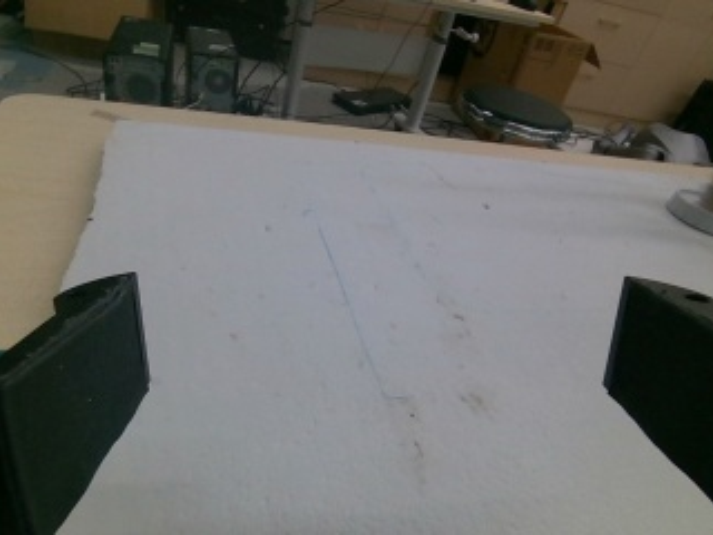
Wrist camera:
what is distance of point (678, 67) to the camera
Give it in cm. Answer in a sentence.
I'd estimate 278.3 centimeters.
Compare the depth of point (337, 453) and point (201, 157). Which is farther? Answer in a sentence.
Point (201, 157) lies farther out.
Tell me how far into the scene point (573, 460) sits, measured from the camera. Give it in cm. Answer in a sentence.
Point (573, 460) sits about 21.1 centimeters away.
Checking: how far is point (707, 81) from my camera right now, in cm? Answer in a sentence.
It's about 283.8 centimeters away.
